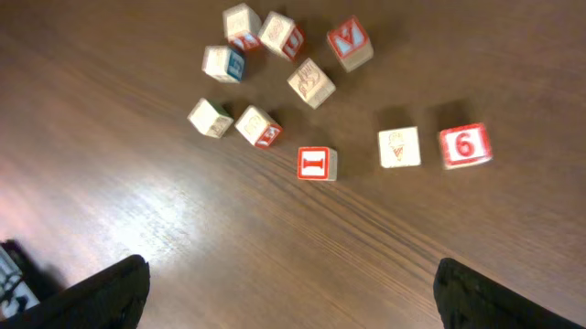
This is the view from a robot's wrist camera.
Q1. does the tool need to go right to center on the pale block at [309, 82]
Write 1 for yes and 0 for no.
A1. 1

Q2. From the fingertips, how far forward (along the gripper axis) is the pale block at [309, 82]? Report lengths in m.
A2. 0.219

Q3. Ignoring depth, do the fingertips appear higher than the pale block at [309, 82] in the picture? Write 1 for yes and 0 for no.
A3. 0

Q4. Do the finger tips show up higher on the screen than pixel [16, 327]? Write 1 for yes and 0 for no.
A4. 1

